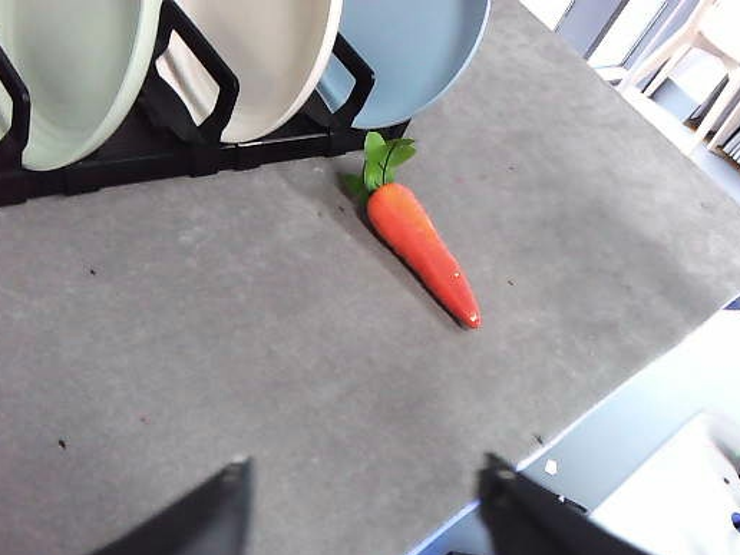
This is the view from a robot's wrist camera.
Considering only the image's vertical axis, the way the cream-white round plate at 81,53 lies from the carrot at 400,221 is up.
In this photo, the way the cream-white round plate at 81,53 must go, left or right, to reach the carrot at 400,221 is right.
